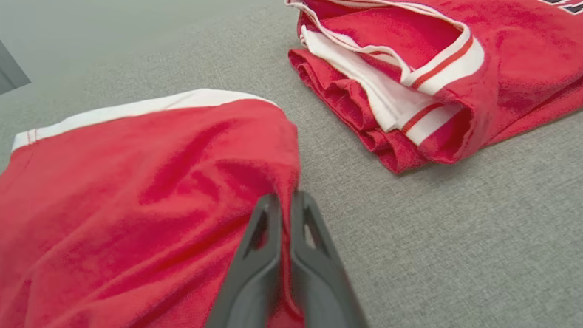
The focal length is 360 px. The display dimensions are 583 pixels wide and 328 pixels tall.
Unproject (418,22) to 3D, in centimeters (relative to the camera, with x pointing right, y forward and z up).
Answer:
(8.2, 24.2, 9.2)

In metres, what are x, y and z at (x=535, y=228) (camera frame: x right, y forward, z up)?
(0.108, 0.164, -0.029)

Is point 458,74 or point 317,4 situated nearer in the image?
point 458,74

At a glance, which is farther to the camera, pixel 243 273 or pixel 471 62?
pixel 471 62

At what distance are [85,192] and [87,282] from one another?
0.036m

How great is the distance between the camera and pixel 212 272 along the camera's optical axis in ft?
0.377

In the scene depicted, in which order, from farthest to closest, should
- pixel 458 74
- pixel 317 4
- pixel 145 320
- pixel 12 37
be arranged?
1. pixel 12 37
2. pixel 317 4
3. pixel 458 74
4. pixel 145 320

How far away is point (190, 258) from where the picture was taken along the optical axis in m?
0.120

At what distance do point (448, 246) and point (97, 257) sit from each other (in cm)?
14.2

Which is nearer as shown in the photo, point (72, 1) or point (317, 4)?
point (317, 4)

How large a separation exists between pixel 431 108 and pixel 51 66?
71.7cm

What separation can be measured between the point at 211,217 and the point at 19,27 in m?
0.711

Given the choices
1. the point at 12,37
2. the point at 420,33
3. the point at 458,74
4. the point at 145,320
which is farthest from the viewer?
the point at 12,37

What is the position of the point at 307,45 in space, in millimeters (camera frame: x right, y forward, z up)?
(12, 272, 87)

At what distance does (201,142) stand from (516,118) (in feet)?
0.561

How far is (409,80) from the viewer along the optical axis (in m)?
0.182

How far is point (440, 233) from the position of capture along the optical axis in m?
0.168

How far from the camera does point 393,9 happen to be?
10.21 inches

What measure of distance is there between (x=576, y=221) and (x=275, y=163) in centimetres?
14.0

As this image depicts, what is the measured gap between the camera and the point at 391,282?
156 mm

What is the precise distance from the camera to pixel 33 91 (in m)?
0.334

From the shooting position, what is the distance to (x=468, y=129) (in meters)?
0.173

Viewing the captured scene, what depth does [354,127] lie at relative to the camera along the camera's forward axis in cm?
21.9
